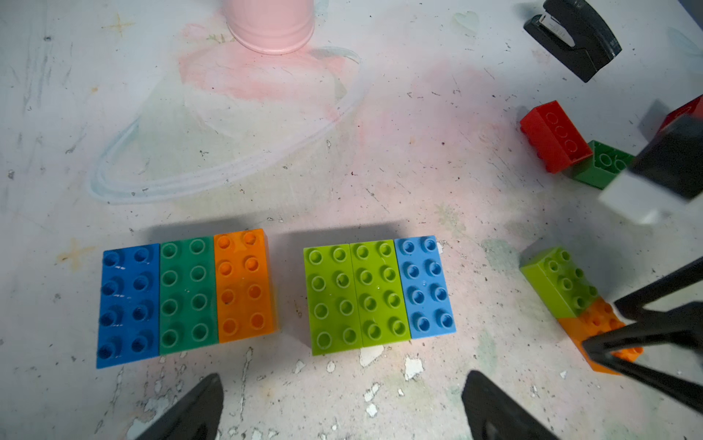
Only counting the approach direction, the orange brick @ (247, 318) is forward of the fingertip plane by 5.0 cm.
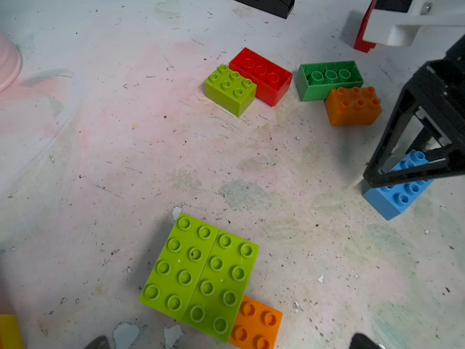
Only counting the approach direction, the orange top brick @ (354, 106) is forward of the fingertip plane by 19.9 cm.
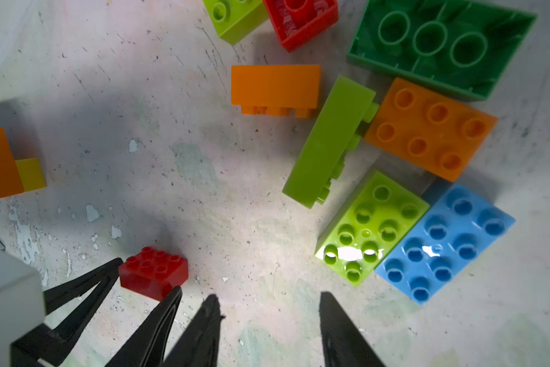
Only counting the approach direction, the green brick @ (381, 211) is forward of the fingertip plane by 4.1 cm.
